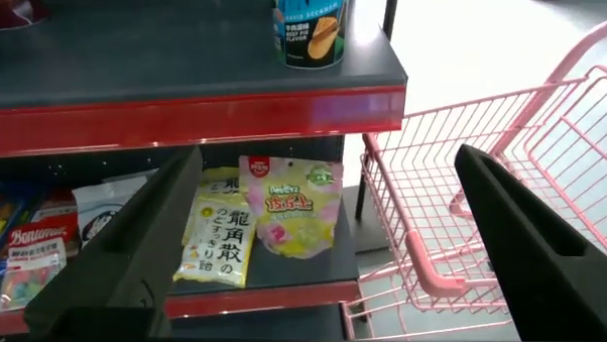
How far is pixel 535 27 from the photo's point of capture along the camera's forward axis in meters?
2.522

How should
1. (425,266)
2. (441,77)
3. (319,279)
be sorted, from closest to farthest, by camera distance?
(425,266), (319,279), (441,77)

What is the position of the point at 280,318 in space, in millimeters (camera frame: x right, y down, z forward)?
(-64, 416, 938)

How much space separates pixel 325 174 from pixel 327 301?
251 millimetres

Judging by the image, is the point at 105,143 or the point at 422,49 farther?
the point at 422,49

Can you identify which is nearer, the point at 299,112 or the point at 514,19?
the point at 299,112

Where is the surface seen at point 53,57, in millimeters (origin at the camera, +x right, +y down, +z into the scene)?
(-251, -115, 330)

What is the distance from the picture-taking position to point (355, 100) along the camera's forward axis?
0.284 m

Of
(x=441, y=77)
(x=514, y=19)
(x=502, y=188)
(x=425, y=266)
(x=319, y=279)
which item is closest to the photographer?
(x=502, y=188)

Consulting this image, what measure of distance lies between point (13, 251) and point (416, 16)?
9.340 ft

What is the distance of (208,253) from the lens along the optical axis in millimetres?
612

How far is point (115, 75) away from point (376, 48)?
0.792 feet

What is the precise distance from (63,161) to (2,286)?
0.855ft

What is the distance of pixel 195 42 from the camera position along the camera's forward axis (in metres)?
0.340

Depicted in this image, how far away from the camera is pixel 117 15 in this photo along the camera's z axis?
40.4cm

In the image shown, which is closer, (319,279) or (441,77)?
(319,279)

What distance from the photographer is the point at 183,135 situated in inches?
11.17

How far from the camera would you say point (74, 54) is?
0.330 meters

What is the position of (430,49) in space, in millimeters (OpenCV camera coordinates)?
(881, -842, 2301)

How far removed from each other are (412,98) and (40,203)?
70.09 inches

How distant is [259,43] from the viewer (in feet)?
1.093

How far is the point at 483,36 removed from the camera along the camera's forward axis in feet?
7.970
